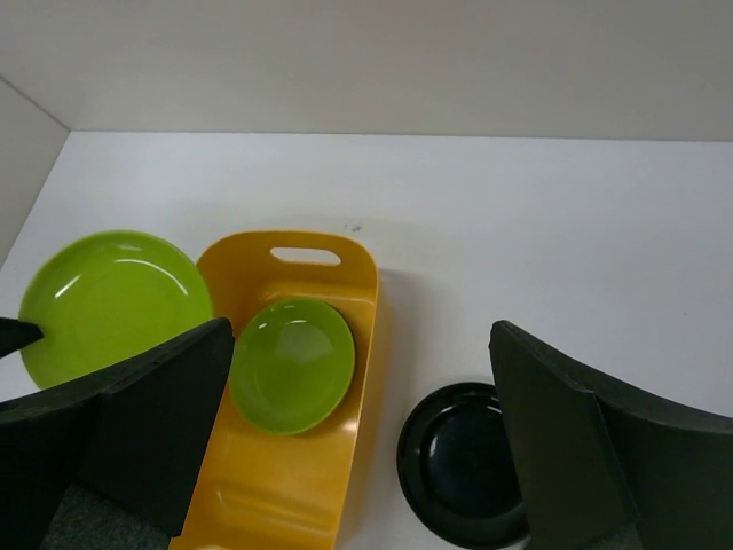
Prompt: Depth to pixel [328, 87], please.
Response: approx. 0.555 m

Prompt: please estimate depth for pixel [7, 181]
Response: approx. 0.702 m

Prompt: Can you tell how far pixel [564, 107] is from the camera?
Response: approx. 0.506 m

Prompt: Tell me: pixel [553, 410] or pixel [533, 321], which is nearer the camera?
Response: pixel [553, 410]

Prompt: Is it pixel [435, 224] or pixel [25, 160] that's farther from the camera?
Response: pixel [25, 160]

Prompt: Give an estimate of the distance between pixel [7, 181] and pixel [25, 160].
Response: approx. 0.045 m

